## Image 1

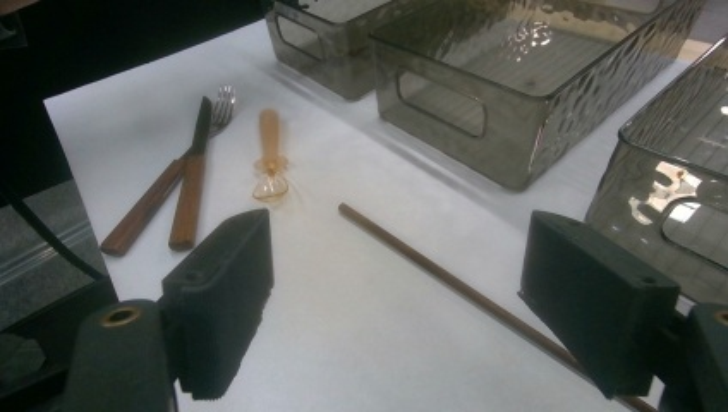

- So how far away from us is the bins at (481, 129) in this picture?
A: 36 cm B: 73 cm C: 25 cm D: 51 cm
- C: 25 cm
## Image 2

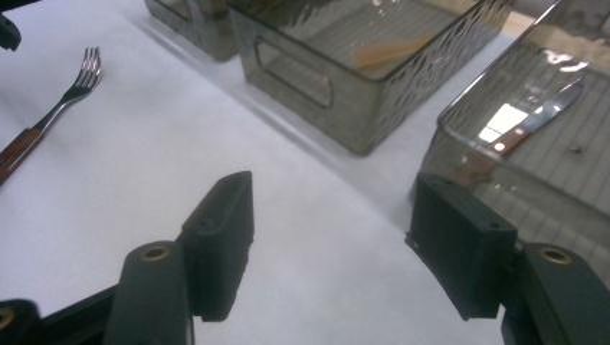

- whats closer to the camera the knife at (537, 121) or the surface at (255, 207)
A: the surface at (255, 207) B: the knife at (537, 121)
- A: the surface at (255, 207)
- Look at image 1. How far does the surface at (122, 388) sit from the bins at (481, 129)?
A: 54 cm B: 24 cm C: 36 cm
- B: 24 cm
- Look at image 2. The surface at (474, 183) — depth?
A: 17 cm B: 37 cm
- A: 17 cm
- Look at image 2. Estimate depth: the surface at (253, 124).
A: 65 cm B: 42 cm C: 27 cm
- C: 27 cm
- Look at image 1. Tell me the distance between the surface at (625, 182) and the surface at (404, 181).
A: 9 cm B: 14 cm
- B: 14 cm
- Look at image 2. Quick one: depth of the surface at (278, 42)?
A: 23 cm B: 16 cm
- A: 23 cm
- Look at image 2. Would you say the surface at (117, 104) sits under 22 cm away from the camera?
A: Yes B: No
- B: No
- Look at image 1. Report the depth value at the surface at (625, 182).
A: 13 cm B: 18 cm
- B: 18 cm
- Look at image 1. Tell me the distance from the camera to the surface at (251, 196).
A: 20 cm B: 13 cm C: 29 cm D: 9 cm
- C: 29 cm
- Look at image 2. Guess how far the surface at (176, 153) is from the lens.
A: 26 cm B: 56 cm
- A: 26 cm
